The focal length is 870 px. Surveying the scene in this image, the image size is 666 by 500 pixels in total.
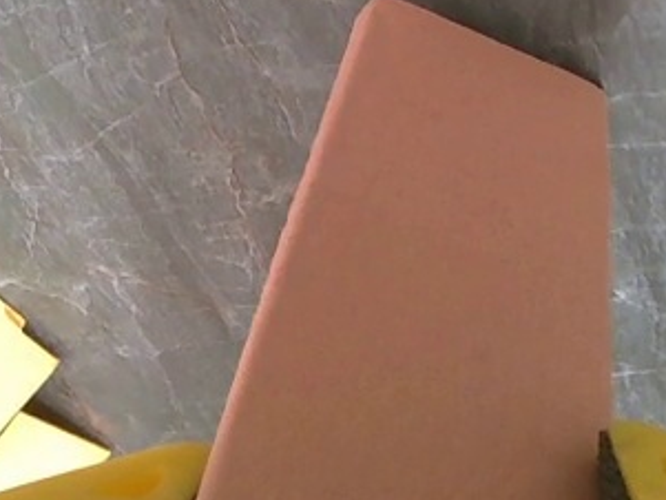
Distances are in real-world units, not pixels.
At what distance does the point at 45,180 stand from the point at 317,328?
152mm

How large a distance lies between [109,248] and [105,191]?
0.021 m

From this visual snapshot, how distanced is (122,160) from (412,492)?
0.458ft

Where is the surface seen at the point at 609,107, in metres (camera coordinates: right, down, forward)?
(0.045, -0.023, 0.136)

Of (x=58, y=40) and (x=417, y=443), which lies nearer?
(x=417, y=443)

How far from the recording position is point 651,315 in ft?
0.534

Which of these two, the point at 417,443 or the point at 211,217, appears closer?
the point at 417,443

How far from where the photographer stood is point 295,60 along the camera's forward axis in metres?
0.159

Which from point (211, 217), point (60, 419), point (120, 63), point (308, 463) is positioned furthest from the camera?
point (60, 419)

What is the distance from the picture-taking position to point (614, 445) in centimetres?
8.5

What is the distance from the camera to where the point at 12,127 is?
8.36 inches

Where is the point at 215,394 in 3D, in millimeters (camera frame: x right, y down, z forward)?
(-33, 40, 256)

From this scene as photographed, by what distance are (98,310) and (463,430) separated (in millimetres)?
185

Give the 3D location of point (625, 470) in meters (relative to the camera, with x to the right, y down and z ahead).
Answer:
(0.027, 0.020, 0.079)

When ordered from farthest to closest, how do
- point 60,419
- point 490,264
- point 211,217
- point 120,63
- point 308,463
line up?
point 60,419
point 211,217
point 120,63
point 490,264
point 308,463

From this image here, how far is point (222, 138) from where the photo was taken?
0.183 meters

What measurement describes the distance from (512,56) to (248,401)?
0.237 feet

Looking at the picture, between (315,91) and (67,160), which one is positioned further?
(67,160)

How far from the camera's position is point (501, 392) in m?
0.091

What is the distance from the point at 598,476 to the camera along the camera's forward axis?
0.087 metres

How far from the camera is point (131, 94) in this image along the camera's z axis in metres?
0.185

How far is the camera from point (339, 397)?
85mm

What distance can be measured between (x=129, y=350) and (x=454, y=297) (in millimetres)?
181
